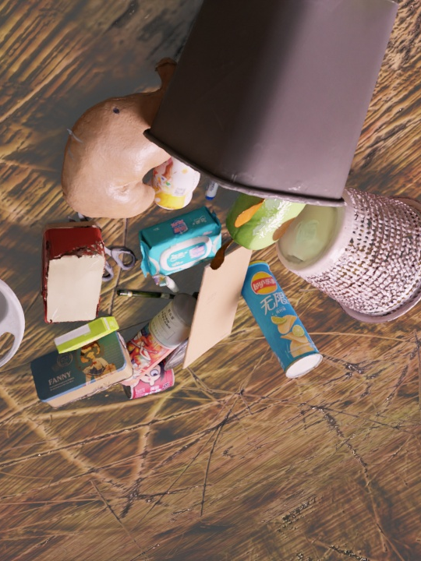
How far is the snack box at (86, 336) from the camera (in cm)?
118.2
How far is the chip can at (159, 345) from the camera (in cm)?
129.8
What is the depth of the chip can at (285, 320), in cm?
125.7
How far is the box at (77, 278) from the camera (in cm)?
104.5
